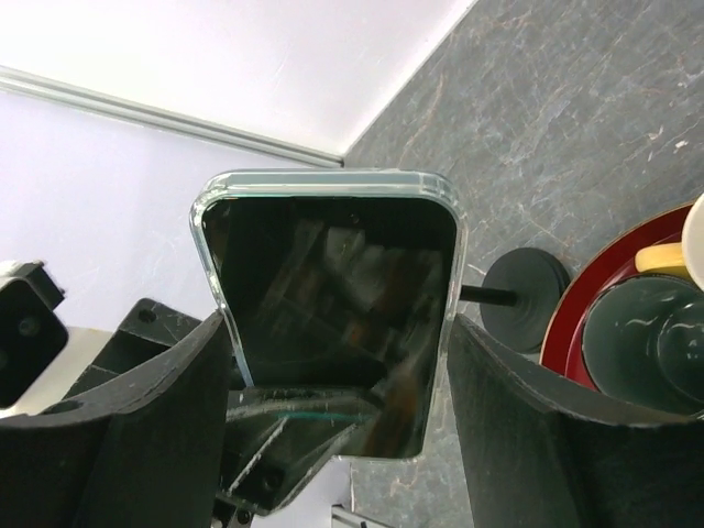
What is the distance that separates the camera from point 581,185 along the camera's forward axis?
1.360 ft

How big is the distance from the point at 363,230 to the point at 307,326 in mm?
41

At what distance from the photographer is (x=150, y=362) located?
102 millimetres

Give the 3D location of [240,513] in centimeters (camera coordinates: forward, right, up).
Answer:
(18.9, -4.9, -11.0)

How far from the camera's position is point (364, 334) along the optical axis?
0.464 feet

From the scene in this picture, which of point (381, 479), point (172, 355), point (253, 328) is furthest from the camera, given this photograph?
point (381, 479)

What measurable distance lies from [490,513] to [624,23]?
0.46 m

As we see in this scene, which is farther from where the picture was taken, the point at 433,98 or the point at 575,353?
the point at 433,98

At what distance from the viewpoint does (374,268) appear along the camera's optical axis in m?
0.13

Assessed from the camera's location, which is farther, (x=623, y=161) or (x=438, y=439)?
(x=438, y=439)

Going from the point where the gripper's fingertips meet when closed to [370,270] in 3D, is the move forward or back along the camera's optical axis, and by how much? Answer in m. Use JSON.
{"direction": "back", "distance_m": 0.023}

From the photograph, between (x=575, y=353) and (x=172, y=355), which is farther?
(x=575, y=353)

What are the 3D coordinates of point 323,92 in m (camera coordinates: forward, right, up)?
(0.818, -0.050, 0.328)

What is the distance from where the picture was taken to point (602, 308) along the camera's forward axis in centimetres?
28.8

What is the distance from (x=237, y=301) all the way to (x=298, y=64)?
2.370 ft

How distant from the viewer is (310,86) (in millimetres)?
803

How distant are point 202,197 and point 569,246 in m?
0.40

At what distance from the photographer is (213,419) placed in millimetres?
117

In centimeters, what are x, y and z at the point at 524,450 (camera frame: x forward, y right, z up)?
(8.5, 3.5, -3.7)

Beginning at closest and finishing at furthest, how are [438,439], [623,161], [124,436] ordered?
[124,436] < [623,161] < [438,439]

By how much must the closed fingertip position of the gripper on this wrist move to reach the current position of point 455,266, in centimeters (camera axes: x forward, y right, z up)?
(-2.6, 3.2, 2.0)

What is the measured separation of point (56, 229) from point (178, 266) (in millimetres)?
206

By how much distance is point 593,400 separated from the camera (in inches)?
3.02

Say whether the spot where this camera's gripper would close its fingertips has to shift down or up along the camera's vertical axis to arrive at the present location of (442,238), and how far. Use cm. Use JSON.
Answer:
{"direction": "up", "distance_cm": 2.8}

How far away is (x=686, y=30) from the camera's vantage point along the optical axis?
0.35 meters

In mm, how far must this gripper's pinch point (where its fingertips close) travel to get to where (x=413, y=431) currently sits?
57

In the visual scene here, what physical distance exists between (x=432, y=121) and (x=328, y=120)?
30.1cm
